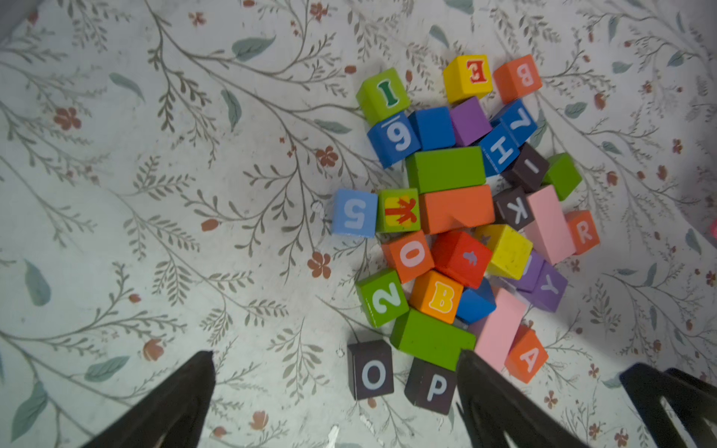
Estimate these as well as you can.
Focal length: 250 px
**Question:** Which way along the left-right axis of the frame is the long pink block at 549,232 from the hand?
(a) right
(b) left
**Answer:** a

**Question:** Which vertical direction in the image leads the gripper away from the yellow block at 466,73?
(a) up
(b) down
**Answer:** b

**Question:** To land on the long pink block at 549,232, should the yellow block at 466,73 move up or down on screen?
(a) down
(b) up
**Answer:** a

